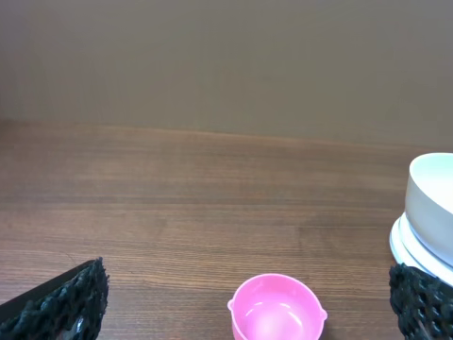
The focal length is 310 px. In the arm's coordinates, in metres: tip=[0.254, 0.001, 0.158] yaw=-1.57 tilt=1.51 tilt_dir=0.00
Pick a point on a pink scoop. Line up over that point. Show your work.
Pink scoop: at (277, 313)
Going straight down, the gripper lands: below the picture
Gap right in the picture ≈ 0.031 m
Gap up in the picture ≈ 0.107 m
Picture right, in the arm's axes = (cos(yaw), sin(yaw)) = (cos(-1.57), sin(-1.57)) = (0.001, -1.000)
Picture up, in the arm's axes = (-sin(yaw), cos(yaw)) = (1.000, 0.001)
Move = gap right × picture right + gap up × picture up = 0.031 × (0.001, -1.000) + 0.107 × (1.000, 0.001) = (0.107, -0.031) m
New position = tip + move = (0.254, 0.001) + (0.107, -0.031) = (0.361, -0.030) m
Distance to move = √(0.107² + (-0.031)²) = 0.111 m
Already lined up (within 0.02 m)? 0.111 ≥ 0.02, so no
